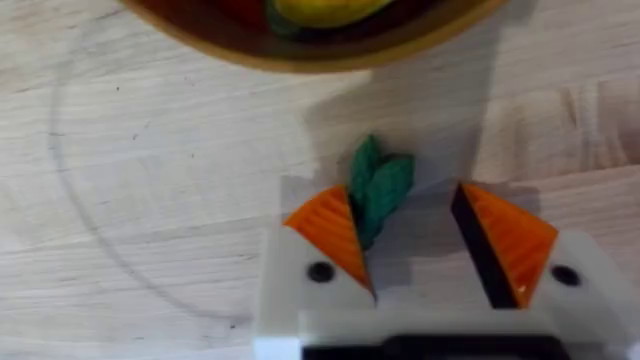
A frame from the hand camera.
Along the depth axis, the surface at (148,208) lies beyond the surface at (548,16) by 0.048 m.
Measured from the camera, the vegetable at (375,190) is 0.186 m away.
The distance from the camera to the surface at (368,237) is 0.192 m.
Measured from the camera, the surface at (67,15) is 0.182 m away.
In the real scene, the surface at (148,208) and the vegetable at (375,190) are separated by 0.134 m, point to point.
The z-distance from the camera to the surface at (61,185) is 0.214 m.
